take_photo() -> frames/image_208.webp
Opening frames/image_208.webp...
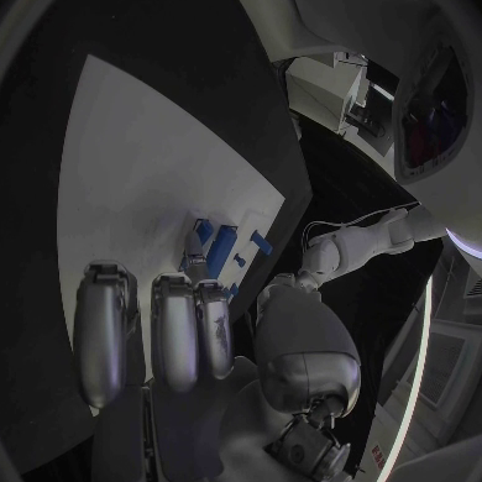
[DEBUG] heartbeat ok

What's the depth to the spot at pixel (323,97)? About 111.9 cm.
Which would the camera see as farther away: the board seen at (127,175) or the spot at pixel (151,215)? The spot at pixel (151,215).
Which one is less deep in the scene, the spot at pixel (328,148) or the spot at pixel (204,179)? The spot at pixel (204,179).
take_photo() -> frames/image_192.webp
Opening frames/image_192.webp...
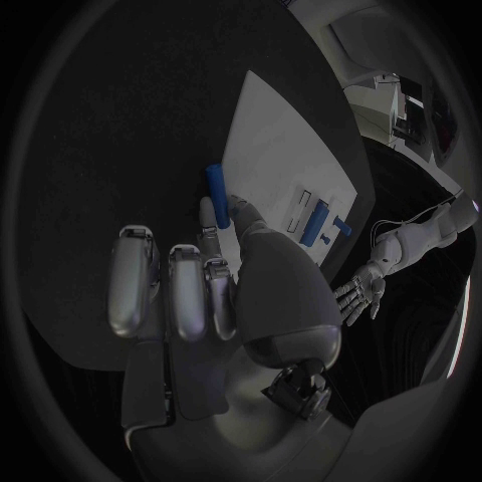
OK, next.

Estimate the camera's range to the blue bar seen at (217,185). About 11.3 cm.
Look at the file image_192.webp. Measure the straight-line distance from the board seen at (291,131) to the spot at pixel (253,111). About 5.3 cm.
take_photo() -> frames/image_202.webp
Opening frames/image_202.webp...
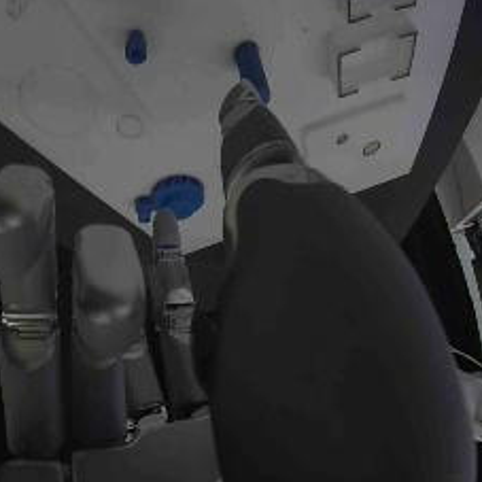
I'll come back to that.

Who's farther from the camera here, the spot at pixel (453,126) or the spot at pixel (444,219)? The spot at pixel (444,219).
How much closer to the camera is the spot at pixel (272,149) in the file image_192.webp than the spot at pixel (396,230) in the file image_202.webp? 46.4 cm.
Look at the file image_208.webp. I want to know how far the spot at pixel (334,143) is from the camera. About 118.1 cm.
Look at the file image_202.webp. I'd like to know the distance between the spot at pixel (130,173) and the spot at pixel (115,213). About 7.4 cm.
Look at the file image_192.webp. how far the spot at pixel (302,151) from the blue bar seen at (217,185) About 11.7 cm.
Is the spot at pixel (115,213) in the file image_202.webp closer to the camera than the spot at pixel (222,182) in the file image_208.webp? No.
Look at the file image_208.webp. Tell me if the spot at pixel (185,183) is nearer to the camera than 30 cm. Yes.
